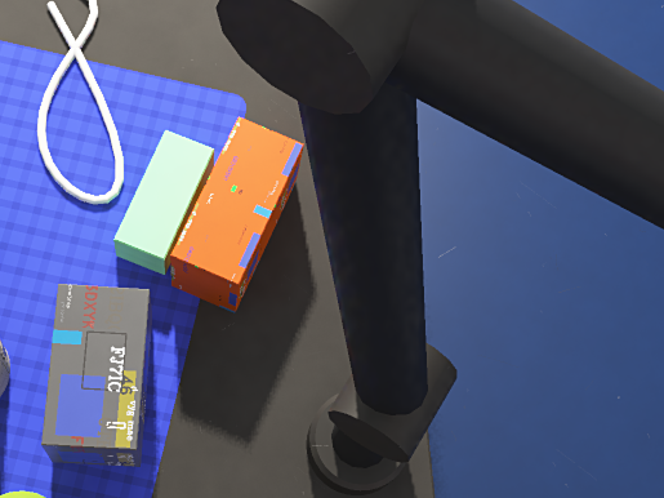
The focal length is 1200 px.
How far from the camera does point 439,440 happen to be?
5.223ft

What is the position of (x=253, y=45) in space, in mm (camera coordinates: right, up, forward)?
(-26, 68, 403)

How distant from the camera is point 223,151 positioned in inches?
36.75

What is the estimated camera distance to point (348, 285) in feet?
1.893

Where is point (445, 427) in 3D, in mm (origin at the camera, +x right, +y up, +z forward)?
(151, -238, 1599)

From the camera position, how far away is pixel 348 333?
25.33 inches

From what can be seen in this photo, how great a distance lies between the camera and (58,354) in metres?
0.866

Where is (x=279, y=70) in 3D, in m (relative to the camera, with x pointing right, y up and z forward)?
(-0.018, 0.060, 0.408)

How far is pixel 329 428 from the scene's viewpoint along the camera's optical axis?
911 mm

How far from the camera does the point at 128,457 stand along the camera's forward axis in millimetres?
880

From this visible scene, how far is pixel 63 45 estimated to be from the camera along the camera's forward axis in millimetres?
1032

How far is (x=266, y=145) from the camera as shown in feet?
3.082
